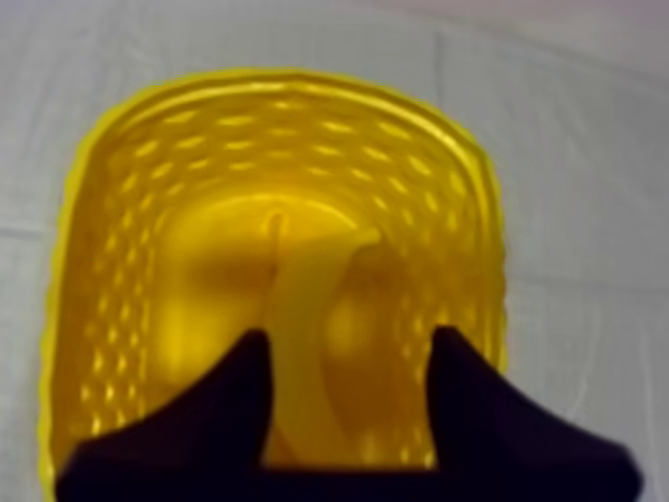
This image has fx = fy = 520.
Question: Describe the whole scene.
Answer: A yellow plastic basket with a textured pattern on its sides sits on a pale grey surface. A curved yellow item that looks like a banana is inside it, and two dark gripper fingers reach in from the bottom of the view. The picture is rather blurry.

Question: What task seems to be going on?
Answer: The gripper seems to be putting a banana into a basket or taking it out.

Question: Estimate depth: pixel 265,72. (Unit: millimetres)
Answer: ~208 millimetres

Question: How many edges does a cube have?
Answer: Twelve edges

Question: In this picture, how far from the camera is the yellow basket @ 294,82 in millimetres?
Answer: ~211 millimetres

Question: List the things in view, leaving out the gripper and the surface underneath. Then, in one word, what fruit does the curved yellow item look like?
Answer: Banana

